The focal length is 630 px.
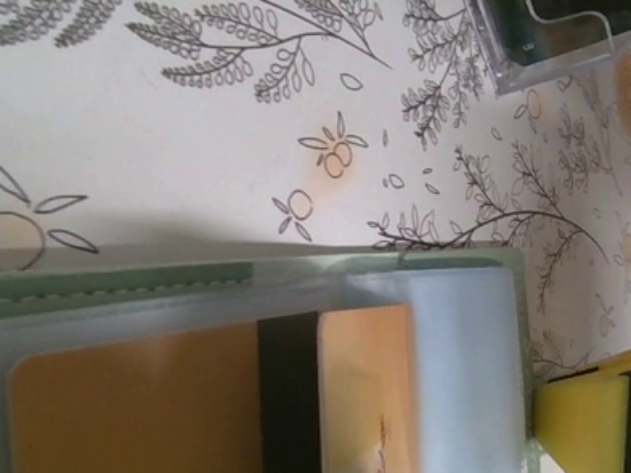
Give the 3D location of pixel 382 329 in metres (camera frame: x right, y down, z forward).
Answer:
(0.012, 0.016, 0.108)

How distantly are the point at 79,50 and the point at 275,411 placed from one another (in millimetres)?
60

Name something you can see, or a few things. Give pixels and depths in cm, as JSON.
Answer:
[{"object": "orange credit card", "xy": [366, 388], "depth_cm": 9.6}]

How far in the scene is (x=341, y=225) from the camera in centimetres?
12.6

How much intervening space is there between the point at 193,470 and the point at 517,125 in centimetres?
14.1

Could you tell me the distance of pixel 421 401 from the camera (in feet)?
0.427

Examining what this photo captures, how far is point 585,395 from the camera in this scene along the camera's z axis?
0.150m

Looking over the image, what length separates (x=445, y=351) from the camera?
138 mm

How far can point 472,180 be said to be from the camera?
164mm

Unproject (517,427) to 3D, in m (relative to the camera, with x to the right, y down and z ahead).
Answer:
(0.054, 0.050, 0.159)

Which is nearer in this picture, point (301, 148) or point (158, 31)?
point (158, 31)

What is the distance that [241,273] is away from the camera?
0.105 m

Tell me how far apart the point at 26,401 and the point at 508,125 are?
14.9 centimetres

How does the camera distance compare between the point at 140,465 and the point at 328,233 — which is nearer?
the point at 140,465

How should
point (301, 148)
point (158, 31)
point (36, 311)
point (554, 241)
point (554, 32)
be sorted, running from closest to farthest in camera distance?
point (36, 311)
point (158, 31)
point (301, 148)
point (554, 32)
point (554, 241)

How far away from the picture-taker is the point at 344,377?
0.086 m

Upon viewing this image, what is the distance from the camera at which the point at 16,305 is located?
0.256ft
